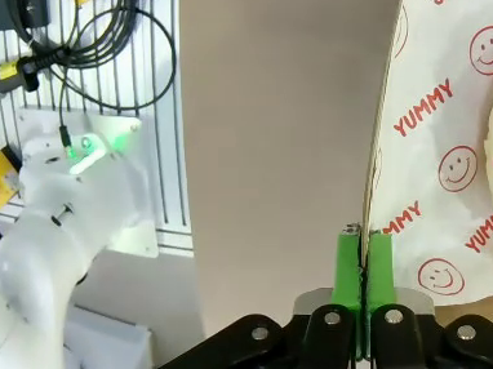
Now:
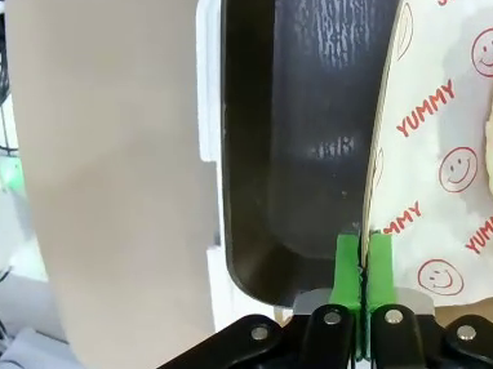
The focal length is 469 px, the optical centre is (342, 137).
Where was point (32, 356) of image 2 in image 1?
[78, 335]
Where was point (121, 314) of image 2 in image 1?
[284, 289]
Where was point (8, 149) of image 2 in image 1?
[119, 107]
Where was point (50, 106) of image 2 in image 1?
[238, 53]
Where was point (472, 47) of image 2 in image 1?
moved
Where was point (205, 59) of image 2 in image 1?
hidden
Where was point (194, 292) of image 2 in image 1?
hidden
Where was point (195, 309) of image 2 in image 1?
hidden
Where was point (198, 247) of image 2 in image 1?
hidden
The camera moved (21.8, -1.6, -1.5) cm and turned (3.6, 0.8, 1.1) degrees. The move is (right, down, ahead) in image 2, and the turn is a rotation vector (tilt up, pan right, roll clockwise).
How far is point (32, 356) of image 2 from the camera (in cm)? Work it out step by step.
Match in image 1: (78, 335)
Lens distortion: too large to triangulate
Depth ≈ 157.8 cm
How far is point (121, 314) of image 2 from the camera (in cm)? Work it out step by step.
Match in image 1: (284, 289)
Lens distortion: too large to triangulate
Depth ≈ 53.9 cm
